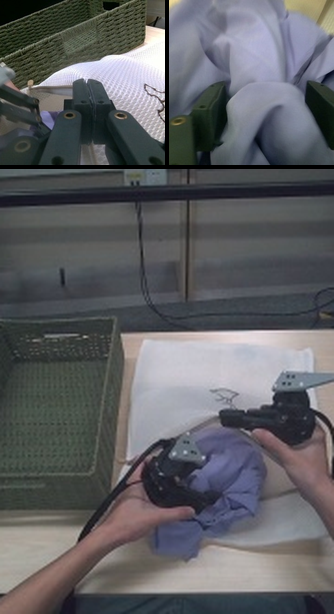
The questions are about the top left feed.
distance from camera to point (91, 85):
10.4 centimetres.
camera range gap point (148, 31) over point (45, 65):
15.9 centimetres.
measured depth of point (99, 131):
8.3 centimetres.
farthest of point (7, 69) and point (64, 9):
Point (64, 9).
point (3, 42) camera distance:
45.4 centimetres.
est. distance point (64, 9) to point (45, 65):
30.8 centimetres.
